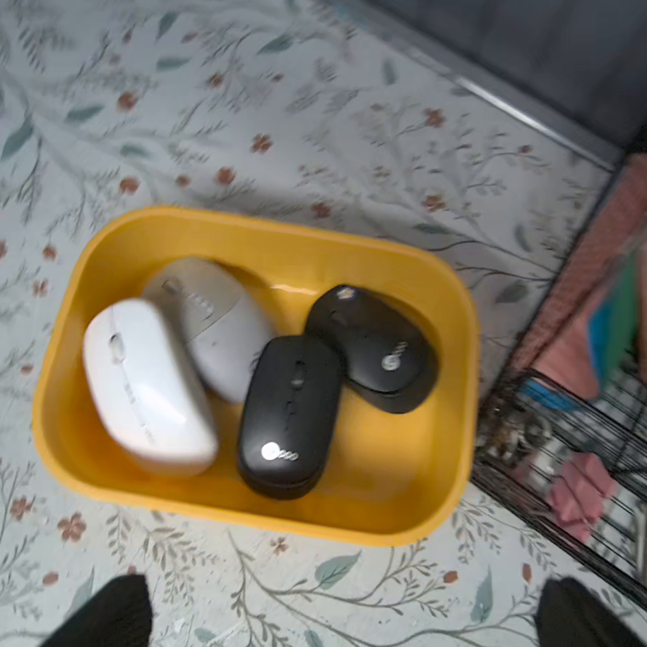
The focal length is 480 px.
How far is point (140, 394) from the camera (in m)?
0.27
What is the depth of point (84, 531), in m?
0.30
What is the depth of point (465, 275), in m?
0.37
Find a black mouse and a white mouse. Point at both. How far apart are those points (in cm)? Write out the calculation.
Black mouse: pixel (386, 352), depth ≈ 30.9 cm
White mouse: pixel (146, 390), depth ≈ 27.4 cm
Difference in the image plane ≈ 14.2 cm
Depth difference = 30.9 - 27.4 = 3.5 cm
Straight-line distance = √(difference in the image plane² + depth difference²) = √(14.2² + 3.5²) = 14.6 cm
